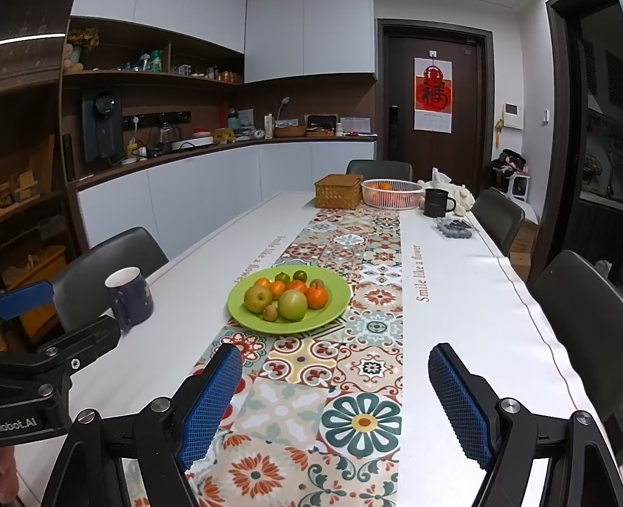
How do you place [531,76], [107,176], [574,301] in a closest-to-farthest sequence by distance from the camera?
[574,301], [107,176], [531,76]

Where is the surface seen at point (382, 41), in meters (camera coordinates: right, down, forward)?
(0.533, -1.739, 1.832)

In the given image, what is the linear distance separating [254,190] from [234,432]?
2047 mm

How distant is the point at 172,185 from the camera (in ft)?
4.323

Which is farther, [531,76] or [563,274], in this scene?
[531,76]

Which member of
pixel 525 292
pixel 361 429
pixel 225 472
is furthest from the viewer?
pixel 525 292

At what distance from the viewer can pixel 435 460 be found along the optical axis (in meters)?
0.223

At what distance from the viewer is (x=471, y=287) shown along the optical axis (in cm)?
53.1

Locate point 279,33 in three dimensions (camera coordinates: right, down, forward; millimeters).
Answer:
(-290, -1696, 1742)

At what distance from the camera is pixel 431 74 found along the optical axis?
77.48 inches

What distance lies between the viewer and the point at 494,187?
77.46 inches

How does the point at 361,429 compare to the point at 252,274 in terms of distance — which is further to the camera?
the point at 252,274

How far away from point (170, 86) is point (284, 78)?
0.859m

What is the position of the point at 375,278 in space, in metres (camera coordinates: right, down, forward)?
(0.132, 0.052, 0.584)

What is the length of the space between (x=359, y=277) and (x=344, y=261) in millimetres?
77

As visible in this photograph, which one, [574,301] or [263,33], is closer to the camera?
[574,301]

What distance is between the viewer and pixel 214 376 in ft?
0.312

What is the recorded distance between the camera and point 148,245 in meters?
0.704

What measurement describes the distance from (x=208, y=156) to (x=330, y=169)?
923mm

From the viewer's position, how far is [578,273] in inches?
14.91

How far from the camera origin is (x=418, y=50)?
6.258ft

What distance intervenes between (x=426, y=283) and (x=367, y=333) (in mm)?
206

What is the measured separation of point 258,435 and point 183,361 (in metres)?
0.179
